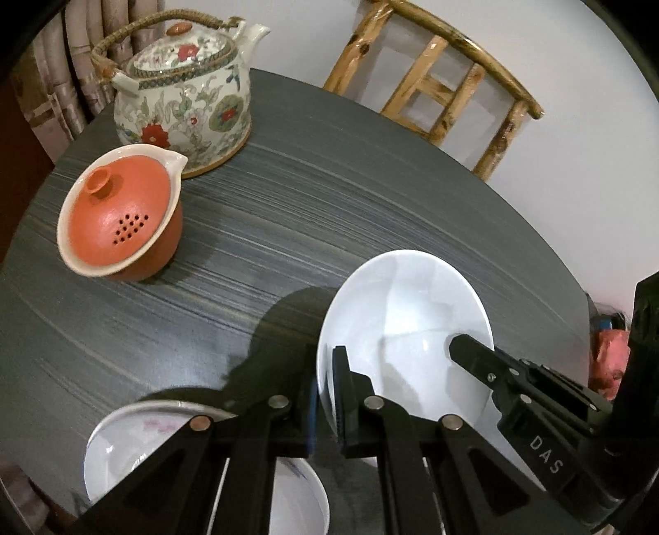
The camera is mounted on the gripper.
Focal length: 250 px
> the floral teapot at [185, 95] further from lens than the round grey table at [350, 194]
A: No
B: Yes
A: No
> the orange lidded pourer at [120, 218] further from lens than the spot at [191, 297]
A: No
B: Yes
A: No
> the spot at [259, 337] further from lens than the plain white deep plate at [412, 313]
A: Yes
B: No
A: Yes
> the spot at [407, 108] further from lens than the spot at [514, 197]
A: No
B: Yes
A: No
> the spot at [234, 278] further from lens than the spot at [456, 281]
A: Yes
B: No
A: Yes
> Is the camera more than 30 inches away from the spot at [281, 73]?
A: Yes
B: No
B: No
